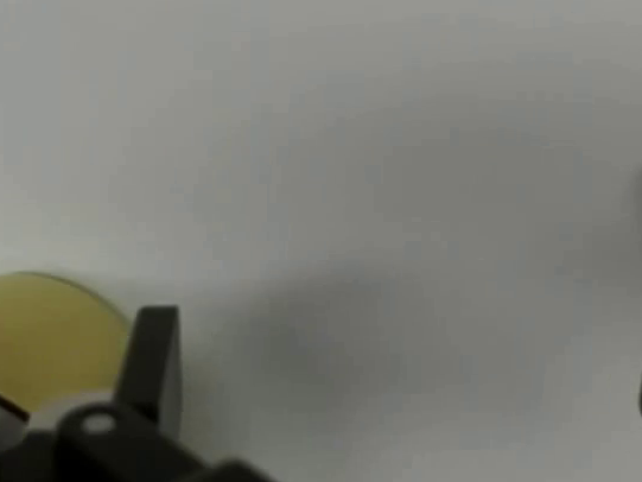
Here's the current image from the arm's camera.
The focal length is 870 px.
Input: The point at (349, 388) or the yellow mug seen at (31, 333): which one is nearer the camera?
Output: The yellow mug seen at (31, 333).
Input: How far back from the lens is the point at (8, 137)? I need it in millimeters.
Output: 271 mm.
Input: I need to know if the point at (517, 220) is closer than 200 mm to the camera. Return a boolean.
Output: False
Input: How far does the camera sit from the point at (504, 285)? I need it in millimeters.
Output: 285 mm.
